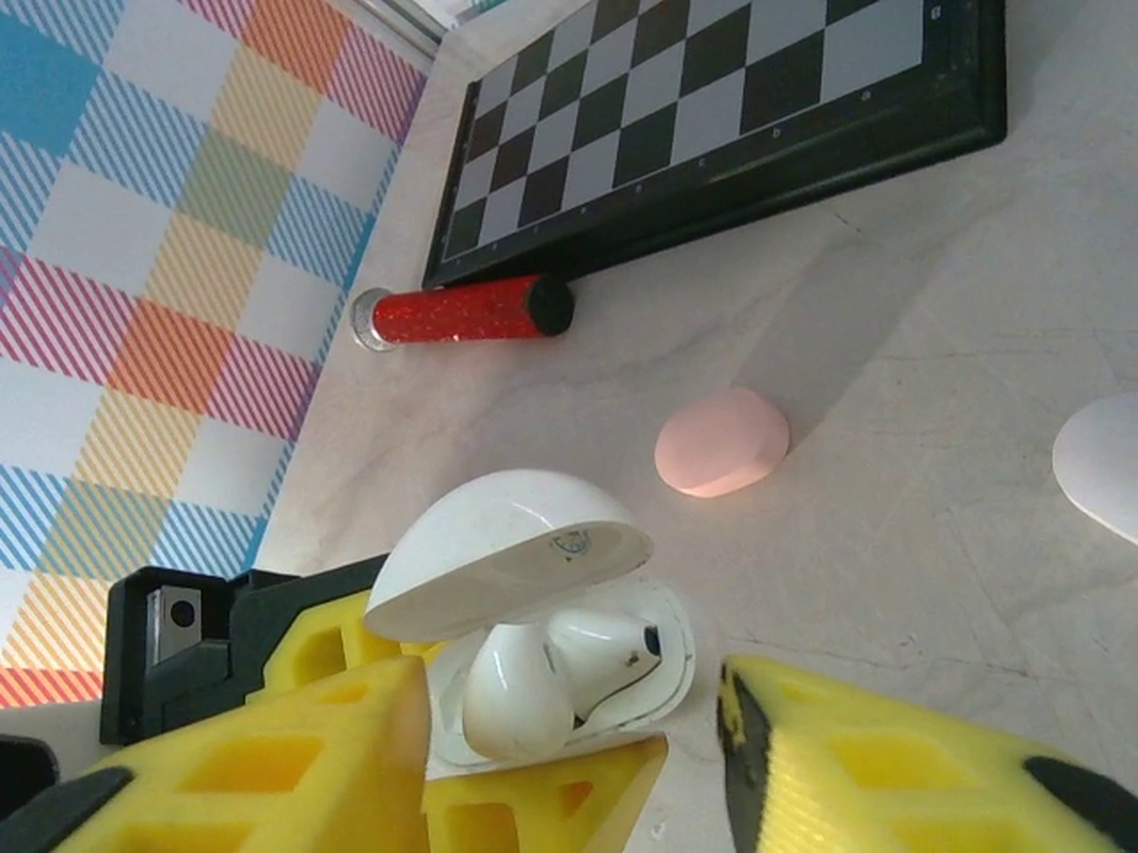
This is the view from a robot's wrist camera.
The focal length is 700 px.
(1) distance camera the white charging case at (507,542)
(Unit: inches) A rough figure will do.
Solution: 4 inches
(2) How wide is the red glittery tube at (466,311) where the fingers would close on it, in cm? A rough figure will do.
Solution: 4 centimetres
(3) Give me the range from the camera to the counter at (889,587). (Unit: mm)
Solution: 259 millimetres
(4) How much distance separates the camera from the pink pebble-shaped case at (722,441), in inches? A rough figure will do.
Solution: 12 inches
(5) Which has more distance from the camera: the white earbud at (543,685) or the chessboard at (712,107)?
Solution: the chessboard
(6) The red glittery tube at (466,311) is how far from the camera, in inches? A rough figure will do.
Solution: 18 inches
